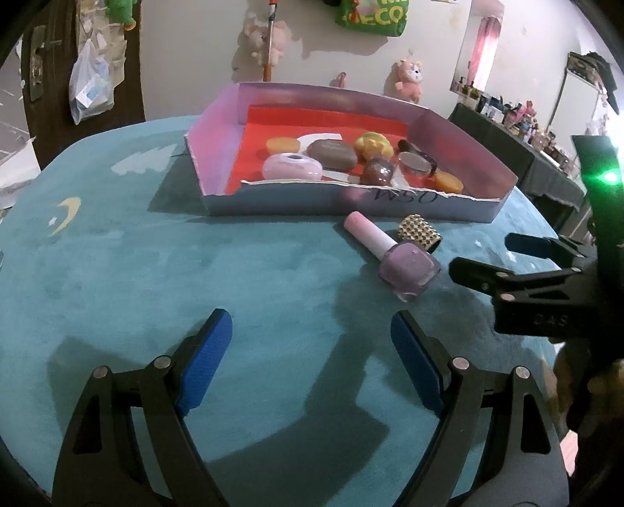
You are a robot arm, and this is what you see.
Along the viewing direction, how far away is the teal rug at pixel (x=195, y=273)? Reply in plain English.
Maybe 14.2 cm.
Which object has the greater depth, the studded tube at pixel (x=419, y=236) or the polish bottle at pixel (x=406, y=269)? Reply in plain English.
The studded tube.
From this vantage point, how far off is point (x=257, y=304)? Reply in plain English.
Its depth is about 13.5 cm.
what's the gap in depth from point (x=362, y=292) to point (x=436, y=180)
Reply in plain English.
My estimate is 9.4 cm.
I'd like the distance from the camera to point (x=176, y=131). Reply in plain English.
It's roughly 29.6 cm from the lens.
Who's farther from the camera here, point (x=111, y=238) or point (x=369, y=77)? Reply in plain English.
My answer is point (x=369, y=77).
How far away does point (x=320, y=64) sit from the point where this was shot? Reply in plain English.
It's about 94.1 cm away.
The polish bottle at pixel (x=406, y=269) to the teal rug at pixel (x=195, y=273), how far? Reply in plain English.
Roughly 13.4 cm.
